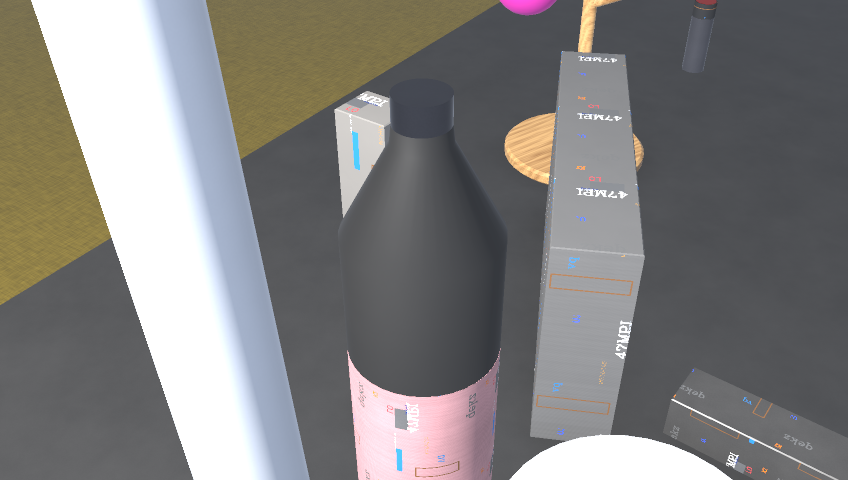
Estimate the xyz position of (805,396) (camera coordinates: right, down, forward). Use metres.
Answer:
(0.299, 0.123, 0.639)

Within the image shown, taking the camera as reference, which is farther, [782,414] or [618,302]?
[782,414]

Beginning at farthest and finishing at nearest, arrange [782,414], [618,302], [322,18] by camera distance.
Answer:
[322,18] → [782,414] → [618,302]

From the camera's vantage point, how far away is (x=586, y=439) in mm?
586

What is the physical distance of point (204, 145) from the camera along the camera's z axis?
24.4 cm

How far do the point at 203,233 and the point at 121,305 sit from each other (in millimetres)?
521

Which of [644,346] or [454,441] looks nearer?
[454,441]

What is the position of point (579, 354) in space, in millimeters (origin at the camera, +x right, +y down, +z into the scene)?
(105, 77, 552)

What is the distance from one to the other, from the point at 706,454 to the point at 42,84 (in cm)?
245.0

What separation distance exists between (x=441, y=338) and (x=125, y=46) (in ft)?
0.768

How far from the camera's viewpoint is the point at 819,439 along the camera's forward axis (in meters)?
0.558

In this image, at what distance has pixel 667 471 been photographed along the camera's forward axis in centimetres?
56.8

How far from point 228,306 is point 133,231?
41 mm

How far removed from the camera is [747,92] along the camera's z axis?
1.068 meters

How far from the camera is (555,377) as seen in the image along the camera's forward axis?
1.863ft

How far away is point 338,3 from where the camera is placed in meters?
3.061

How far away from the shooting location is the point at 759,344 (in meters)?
0.687
